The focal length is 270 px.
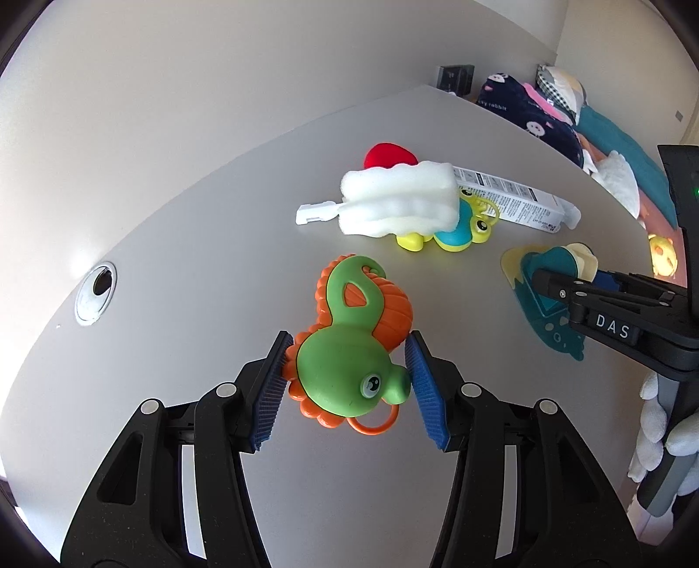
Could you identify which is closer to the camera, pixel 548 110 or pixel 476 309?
pixel 476 309

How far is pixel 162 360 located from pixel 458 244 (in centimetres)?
21.5

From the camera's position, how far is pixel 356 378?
0.090m

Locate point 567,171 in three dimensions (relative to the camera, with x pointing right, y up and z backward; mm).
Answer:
(322, 158, -280)

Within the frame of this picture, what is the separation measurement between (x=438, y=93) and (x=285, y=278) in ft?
1.411

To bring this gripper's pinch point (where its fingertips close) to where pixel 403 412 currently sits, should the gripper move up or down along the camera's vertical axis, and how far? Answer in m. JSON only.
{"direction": "down", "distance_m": 0.039}

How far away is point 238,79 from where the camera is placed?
0.190m

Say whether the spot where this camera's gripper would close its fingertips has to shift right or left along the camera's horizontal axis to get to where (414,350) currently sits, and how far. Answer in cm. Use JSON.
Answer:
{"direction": "right", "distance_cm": 2.5}

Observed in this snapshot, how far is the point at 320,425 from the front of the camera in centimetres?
12.8

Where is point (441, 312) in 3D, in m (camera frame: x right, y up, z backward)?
(0.058, -0.022, -0.165)

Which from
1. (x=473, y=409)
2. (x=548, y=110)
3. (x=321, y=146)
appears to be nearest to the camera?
(x=473, y=409)

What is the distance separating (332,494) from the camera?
108mm

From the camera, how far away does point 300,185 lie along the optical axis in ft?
0.735

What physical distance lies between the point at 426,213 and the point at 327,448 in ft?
0.479

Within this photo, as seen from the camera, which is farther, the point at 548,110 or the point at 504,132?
the point at 548,110

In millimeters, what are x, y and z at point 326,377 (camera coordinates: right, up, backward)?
(-9, -35, -90)

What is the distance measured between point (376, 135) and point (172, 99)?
0.219 meters

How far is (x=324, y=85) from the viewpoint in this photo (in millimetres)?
267

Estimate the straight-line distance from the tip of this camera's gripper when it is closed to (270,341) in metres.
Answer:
0.052

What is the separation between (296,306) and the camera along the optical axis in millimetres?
165

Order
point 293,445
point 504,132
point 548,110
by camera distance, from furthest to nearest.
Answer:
point 548,110 → point 504,132 → point 293,445

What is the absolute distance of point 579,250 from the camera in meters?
0.139

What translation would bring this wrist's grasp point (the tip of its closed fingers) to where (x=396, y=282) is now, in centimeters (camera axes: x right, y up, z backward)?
(3.0, 3.2, -4.5)

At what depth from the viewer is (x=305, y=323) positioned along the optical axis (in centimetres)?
15.9

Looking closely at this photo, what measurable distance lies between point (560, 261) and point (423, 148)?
0.190m

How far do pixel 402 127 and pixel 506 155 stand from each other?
0.452 feet

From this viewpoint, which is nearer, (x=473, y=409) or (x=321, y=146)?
(x=473, y=409)
